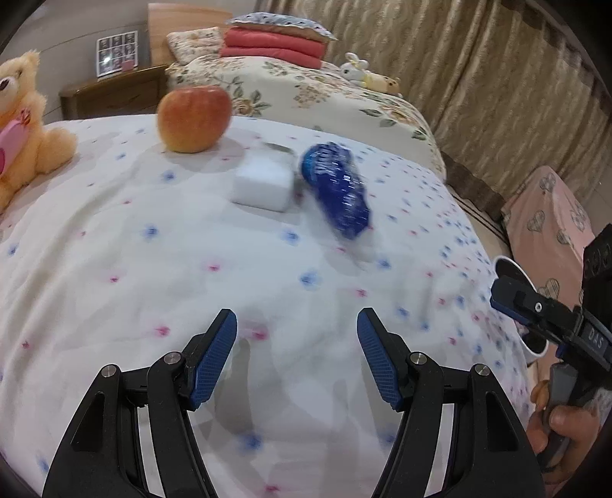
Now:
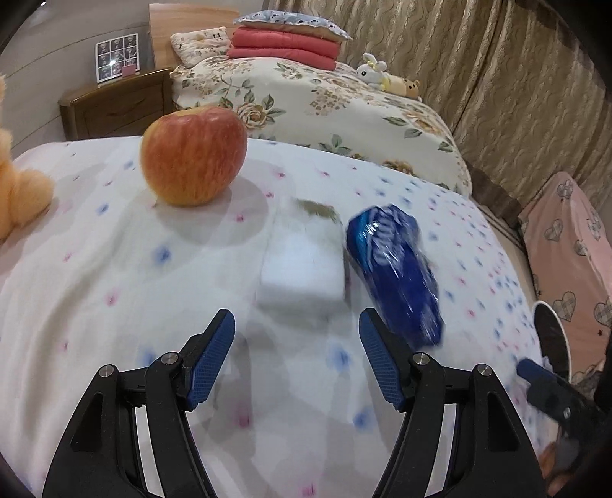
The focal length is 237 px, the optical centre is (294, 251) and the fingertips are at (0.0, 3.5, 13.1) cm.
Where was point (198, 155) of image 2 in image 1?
[200, 112]
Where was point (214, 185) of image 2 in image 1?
[209, 133]
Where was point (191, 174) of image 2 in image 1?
[193, 124]
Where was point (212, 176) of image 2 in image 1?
[208, 127]
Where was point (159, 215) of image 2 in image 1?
[166, 157]
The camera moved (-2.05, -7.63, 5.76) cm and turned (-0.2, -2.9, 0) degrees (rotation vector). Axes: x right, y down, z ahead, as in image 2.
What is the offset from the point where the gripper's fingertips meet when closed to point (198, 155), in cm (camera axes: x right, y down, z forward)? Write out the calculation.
In image 1: (200, 112)
Lens distortion: too large to triangulate
Depth by eye ≈ 13.9 cm
Right of the camera ≈ -6.4 cm
Down from the camera ≈ -6.4 cm
Offset = (right, down, depth) - fingertips = (-6.4, -6.4, 13.9) - (0.0, 3.5, 13.1) = (-6.4, -9.9, 0.8) cm
Would the fingertips close on that exact spot? no
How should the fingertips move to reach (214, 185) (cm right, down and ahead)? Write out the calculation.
In image 1: (209, 133)
Lens distortion: too large to triangulate
Depth by eye ≈ 16.4 cm
Right of the camera ≈ -5.9 cm
Down from the camera ≈ -4.9 cm
Offset = (right, down, depth) - fingertips = (-5.9, -4.9, 16.4) - (0.0, 3.5, 13.1) = (-5.9, -8.4, 3.3) cm
Would the fingertips close on that exact spot? no
